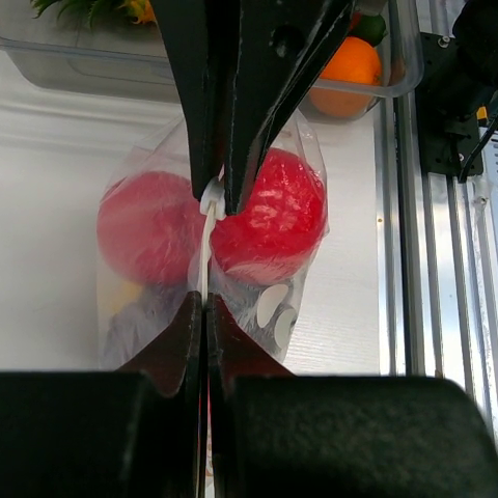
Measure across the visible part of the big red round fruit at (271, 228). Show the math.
Real size ≈ 7.1 cm
Opposite edges: (236, 279), (312, 171)
Size in pixels = √((312 − 236)² + (279 − 171)²) = 132 px
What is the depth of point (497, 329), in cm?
40.0
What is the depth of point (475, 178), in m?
0.452
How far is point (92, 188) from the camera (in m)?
0.402
